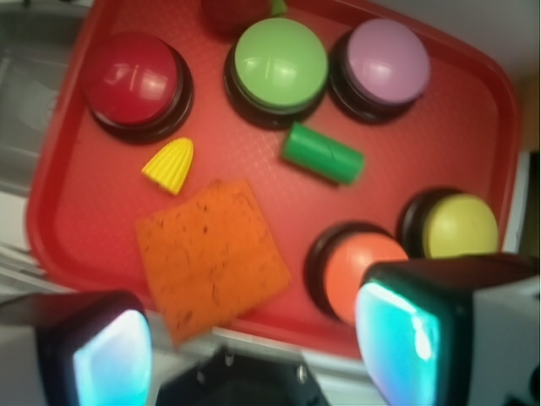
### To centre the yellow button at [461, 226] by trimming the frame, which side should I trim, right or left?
left

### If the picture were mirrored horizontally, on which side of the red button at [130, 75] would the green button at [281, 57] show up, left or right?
left

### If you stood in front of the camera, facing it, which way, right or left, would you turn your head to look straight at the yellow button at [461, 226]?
left

